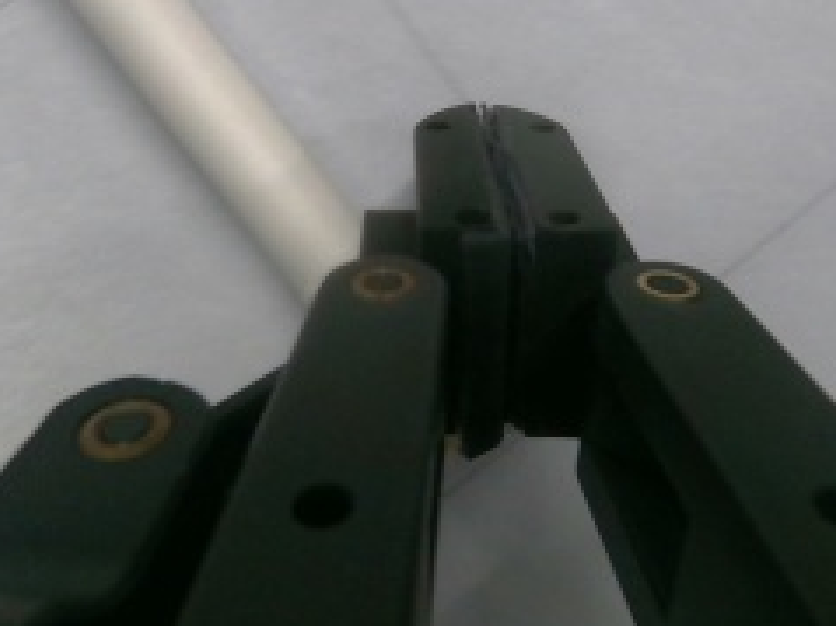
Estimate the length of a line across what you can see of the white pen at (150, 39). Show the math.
Real span ≈ 1.3 cm
Edge pixels: (116, 66), (191, 8)
Span in the image = √((191 − 116)² + (66 − 8)²) = 95 px
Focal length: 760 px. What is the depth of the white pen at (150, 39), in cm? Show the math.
Depth = focal length × real span / span in the image = 760 × 1.3 / 95 = 10.4 cm
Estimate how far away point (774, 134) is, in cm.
11.2
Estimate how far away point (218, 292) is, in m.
0.106
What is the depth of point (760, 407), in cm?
6.1
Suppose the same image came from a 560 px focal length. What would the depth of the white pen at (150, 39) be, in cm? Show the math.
Depth = focal length × real span / span in the image = 560 × 1.3 / 95 = 7.7 cm
